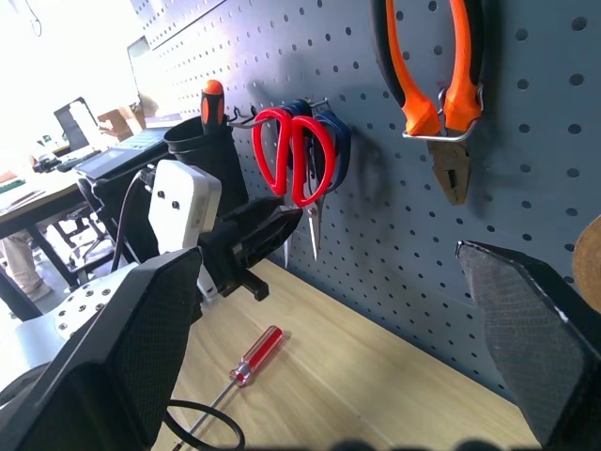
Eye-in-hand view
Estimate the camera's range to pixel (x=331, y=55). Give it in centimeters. Around 29.0 cm.
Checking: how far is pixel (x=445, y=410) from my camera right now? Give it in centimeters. I'd estimate 33.5 cm.
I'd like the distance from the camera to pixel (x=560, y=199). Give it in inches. 8.1 in.
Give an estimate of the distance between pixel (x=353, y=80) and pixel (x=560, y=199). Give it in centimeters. It comes to 16.3 cm.
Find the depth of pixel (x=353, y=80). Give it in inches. Depth: 11.2 in.
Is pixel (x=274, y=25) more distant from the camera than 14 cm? yes
